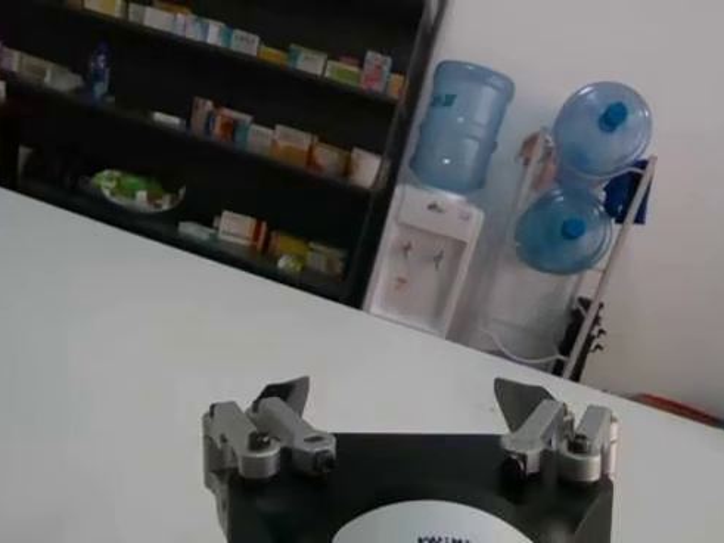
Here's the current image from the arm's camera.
Question: Farther one, the spot at pixel (16, 433) or the spot at pixel (264, 254)?
Answer: spot at pixel (264, 254)

Question: Which would the camera see as farther away: the spot at pixel (499, 310) or the spot at pixel (216, 332)?
Answer: spot at pixel (499, 310)

Question: Measure the spot at pixel (289, 86) to the spot at pixel (499, 310), straight line. I need it in feet. Leave out the unit.
Answer: 4

Question: Range to the spot at pixel (454, 120) in feet? Leave out the unit.
Answer: 5

Question: How far is the spot at pixel (289, 86) from me, looking through this camera in feet? Leave out the unit.
Answer: 6

Question: Say the depth of the spot at pixel (651, 298). I need it in feet. Leave out the unit.
Answer: 6

